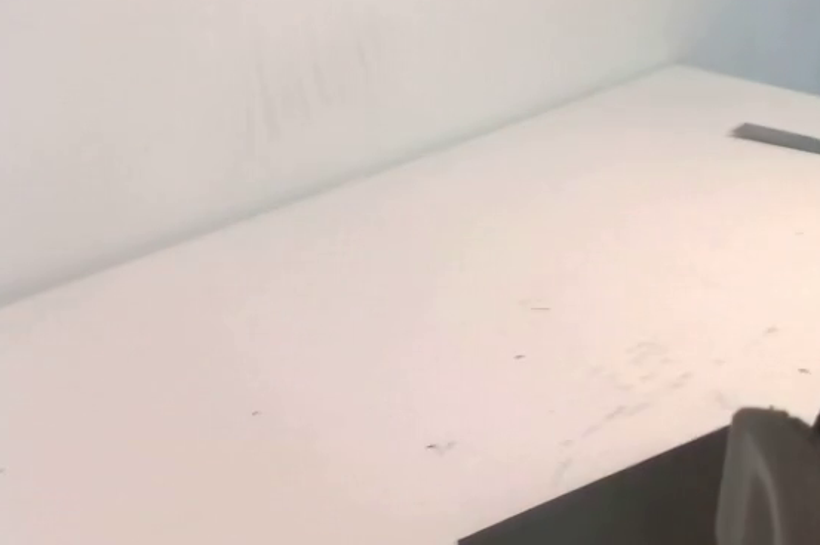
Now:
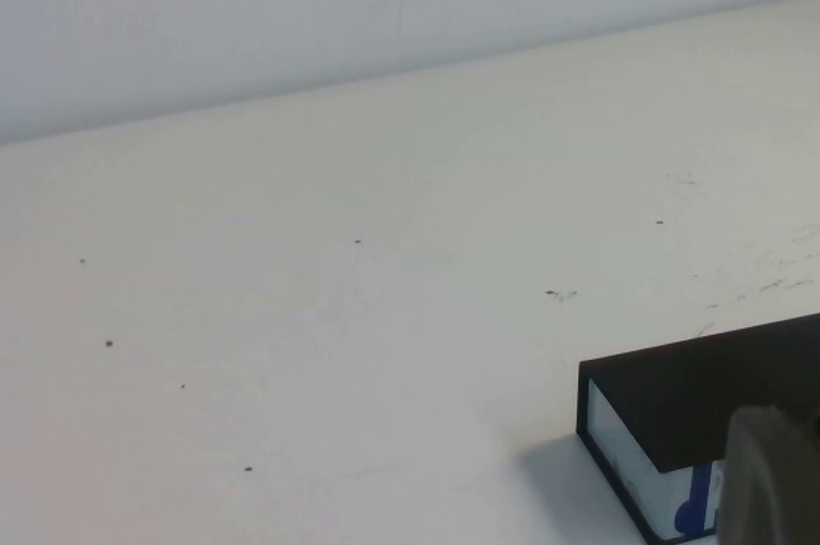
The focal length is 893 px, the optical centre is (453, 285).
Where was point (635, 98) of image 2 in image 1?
[489, 217]
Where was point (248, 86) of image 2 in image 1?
[128, 253]
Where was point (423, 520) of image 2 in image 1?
out of view
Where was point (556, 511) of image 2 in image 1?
out of view
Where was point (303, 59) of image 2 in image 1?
[178, 219]
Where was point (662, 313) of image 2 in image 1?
[526, 455]
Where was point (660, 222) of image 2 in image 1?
[519, 357]
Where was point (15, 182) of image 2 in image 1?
out of view
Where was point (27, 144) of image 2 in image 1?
out of view
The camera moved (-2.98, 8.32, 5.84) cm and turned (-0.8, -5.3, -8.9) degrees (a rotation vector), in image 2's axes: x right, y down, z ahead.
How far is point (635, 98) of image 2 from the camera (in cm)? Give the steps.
Same point in image 1: (489, 217)
Lens distortion: small
Corrected for the turn = (489, 217) rotated by (0.8, 5.3, 8.9) degrees = (583, 217)
Disparity in y = 217 - 98 = 119 px
Pixels from centre = 217 - 285 = -68 px
Depth = (focal length × move down - pixels from centre × move ahead) / disparity = (893 × 8.32 - (-68) × 5.84) / 119 = (7429.76 - (-397.12)) / 119 = 7826.88 / 119 = 65.8 cm
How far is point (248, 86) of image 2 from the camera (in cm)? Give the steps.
Same point in image 1: (128, 253)
Lens distortion: small
Corrected for the turn = (128, 253) rotated by (0.8, 5.3, 8.9) degrees = (228, 199)
Disparity in y = 199 - 86 = 113 px
Pixels from centre = 199 - 285 = -86 px
Depth = (focal length × move down - pixels from centre × move ahead) / disparity = (893 × 8.32 - (-86) × 5.84) / 113 = (7429.76 - (-502.24)) / 113 = 7932 / 113 = 70.2 cm
